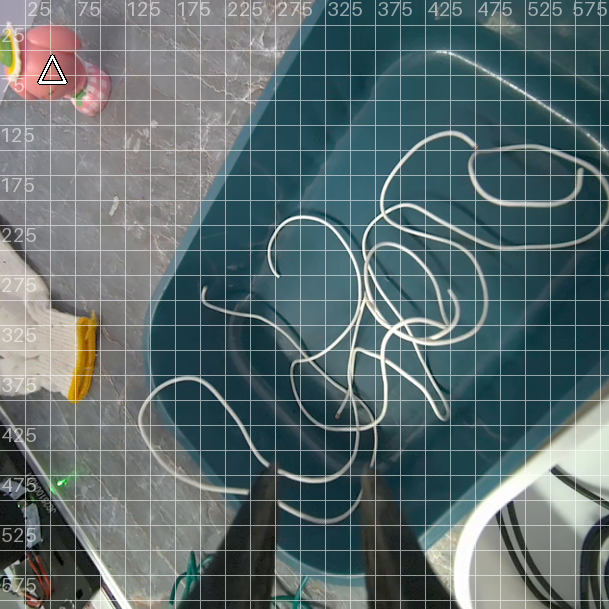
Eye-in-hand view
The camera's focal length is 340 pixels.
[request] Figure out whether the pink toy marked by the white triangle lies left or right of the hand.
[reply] left
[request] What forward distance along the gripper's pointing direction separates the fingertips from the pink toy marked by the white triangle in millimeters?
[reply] 207 millimetres
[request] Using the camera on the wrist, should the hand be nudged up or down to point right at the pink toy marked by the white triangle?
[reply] up
